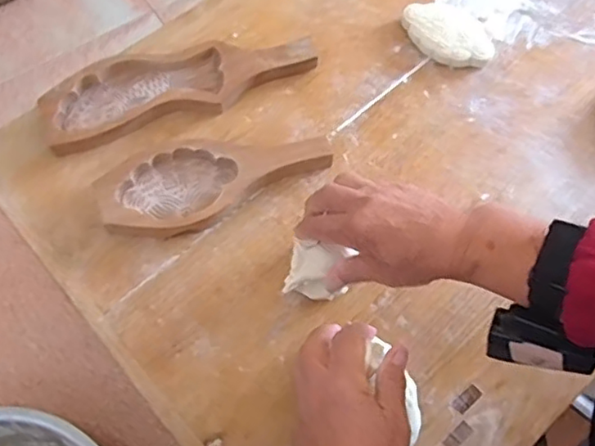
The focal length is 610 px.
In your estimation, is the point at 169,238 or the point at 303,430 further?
the point at 169,238

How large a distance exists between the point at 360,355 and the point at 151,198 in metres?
0.247

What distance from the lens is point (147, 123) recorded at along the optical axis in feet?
1.980

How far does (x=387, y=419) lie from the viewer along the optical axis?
41.0cm

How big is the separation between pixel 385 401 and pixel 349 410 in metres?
0.029

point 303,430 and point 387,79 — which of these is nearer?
point 303,430

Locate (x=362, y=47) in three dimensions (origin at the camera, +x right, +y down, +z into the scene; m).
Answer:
(0.068, -0.183, 0.641)

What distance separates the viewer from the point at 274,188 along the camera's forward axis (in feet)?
1.890

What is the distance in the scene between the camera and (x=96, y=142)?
1.935 feet

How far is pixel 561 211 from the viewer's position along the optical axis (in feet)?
1.883

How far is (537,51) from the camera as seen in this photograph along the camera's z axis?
646 mm

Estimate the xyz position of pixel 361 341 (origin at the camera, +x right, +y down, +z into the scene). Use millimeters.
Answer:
(46, 86, 444)

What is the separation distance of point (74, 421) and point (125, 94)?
0.426 metres

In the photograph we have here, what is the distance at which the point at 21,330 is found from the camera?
31.87 inches

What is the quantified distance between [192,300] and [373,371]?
0.584 feet

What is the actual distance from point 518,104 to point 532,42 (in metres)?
0.083

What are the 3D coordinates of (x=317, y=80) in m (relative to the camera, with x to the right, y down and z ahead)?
(0.020, -0.146, 0.628)

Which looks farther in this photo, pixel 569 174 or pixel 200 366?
pixel 569 174

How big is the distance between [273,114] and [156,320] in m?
0.229

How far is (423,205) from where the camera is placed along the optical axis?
1.485 feet

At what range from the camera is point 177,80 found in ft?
2.004

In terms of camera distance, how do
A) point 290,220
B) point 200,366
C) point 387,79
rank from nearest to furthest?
point 200,366
point 290,220
point 387,79

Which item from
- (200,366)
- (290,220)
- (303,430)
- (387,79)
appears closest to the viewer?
(303,430)
